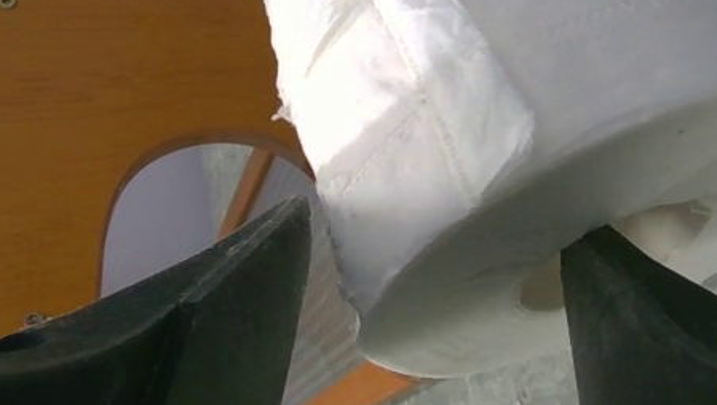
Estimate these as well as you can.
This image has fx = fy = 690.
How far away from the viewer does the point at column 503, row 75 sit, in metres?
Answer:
0.096 metres
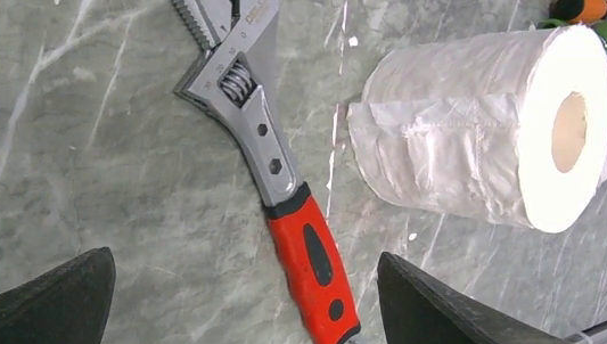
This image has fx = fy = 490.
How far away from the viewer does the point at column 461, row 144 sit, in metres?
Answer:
0.249 metres
